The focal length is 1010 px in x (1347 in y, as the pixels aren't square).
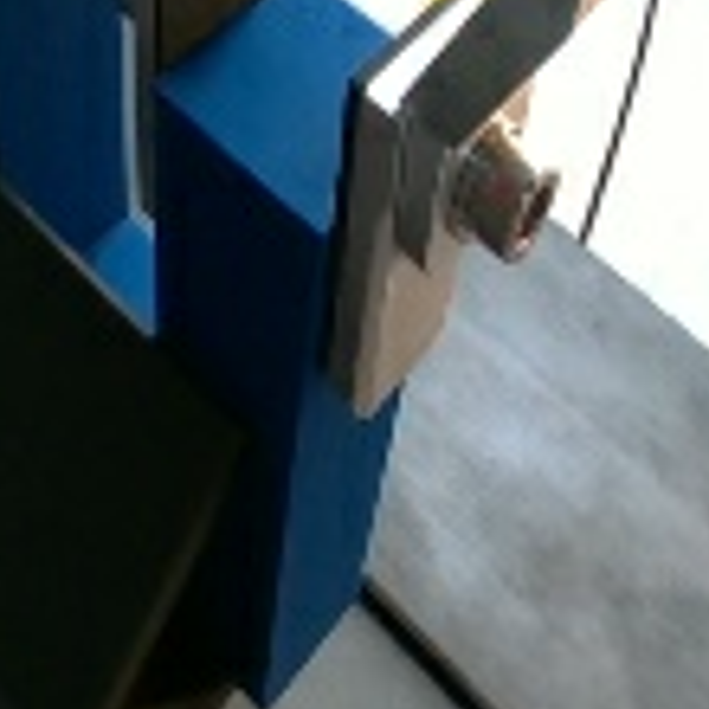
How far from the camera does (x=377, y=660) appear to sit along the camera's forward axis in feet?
1.099

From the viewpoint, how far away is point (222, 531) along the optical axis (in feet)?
0.558

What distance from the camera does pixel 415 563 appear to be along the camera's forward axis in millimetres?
384

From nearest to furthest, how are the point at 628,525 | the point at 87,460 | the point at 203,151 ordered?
the point at 203,151 < the point at 87,460 < the point at 628,525

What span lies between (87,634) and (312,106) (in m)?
0.068

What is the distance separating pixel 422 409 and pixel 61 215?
25.0 cm

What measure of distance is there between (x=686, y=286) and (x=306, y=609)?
0.531 meters

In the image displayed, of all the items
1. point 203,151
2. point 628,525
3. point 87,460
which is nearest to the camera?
point 203,151

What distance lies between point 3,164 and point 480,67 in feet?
0.314

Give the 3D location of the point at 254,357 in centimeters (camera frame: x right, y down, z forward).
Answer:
(-1.4, 0.0, 14.2)

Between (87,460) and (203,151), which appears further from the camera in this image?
(87,460)

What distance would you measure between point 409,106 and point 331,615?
10.0 centimetres

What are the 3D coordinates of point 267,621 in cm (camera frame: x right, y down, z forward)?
(-1.5, 3.5, 17.3)

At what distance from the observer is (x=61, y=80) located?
17.8 cm

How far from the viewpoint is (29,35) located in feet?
0.552

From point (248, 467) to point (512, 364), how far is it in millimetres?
306

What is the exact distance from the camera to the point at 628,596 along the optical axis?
1.307 feet

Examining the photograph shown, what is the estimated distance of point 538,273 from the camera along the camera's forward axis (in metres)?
0.485

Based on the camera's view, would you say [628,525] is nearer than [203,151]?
No

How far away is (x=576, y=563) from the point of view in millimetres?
401

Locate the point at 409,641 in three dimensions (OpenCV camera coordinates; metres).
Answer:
(0.020, 0.080, 0.374)

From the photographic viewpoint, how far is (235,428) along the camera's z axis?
0.148m
